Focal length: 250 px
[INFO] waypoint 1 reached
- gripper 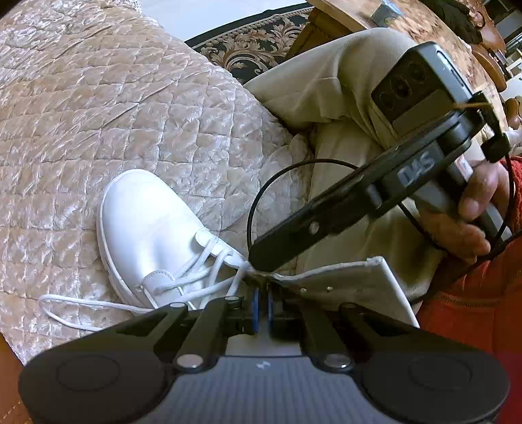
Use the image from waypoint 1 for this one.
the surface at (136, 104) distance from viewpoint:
29.2 centimeters.
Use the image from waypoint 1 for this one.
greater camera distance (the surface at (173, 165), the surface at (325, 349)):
The surface at (173, 165).
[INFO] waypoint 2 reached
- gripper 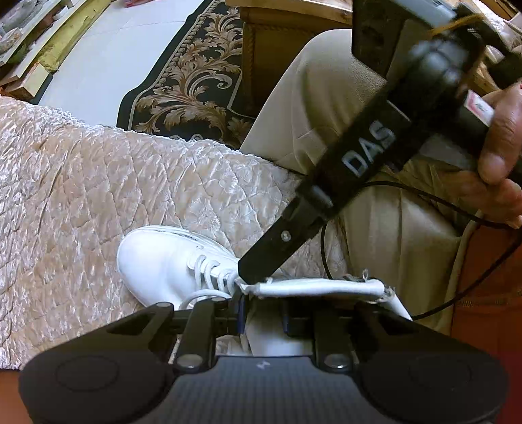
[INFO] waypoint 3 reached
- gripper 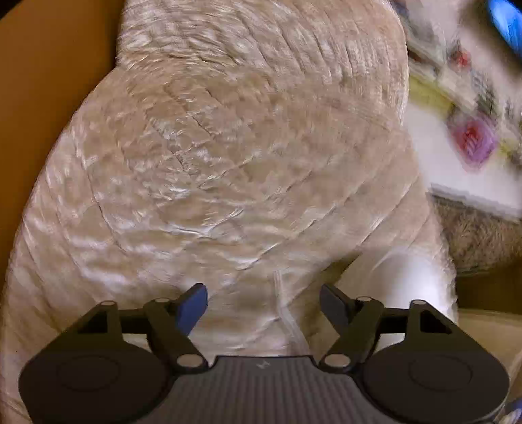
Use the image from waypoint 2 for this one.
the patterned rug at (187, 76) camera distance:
83.8 centimeters.
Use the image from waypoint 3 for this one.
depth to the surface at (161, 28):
26.4 centimeters.
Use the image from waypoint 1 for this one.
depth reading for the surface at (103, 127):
27.1 centimeters.
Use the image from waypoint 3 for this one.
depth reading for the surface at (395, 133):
33.1 centimeters.
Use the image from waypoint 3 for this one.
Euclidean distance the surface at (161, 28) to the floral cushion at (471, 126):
174.8 centimeters.
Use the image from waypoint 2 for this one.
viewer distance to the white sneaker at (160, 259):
22.6 centimeters.
